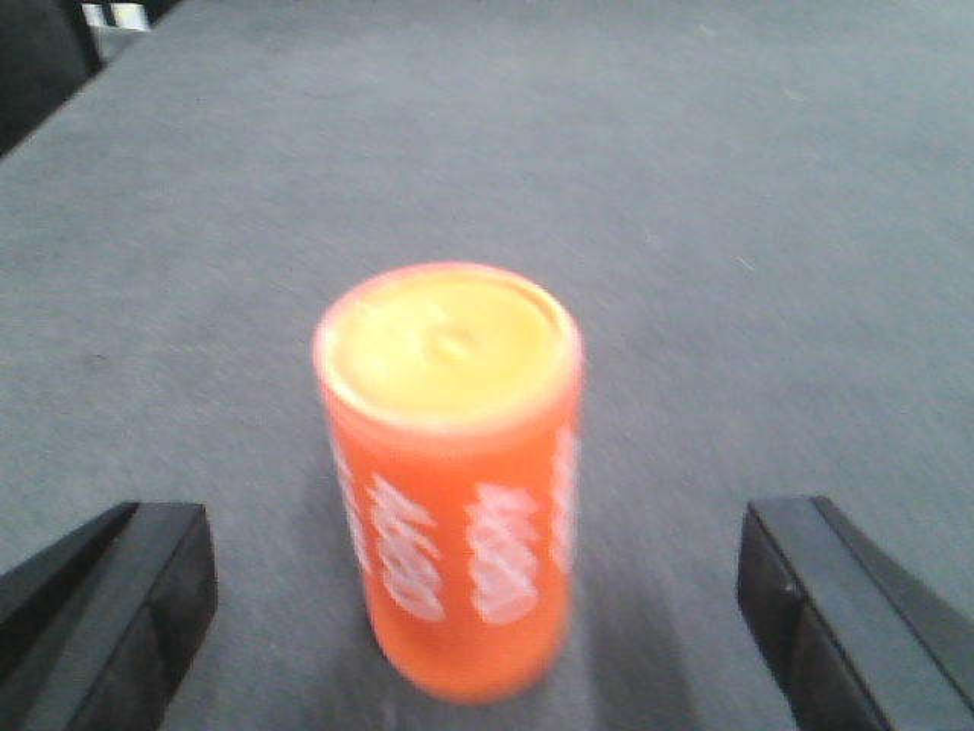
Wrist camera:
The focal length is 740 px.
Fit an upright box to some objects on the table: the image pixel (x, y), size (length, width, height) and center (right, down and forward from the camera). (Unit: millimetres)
- orange cylindrical bottle: [451, 392], [47, 45, 80], [-7, 26, 150] mm

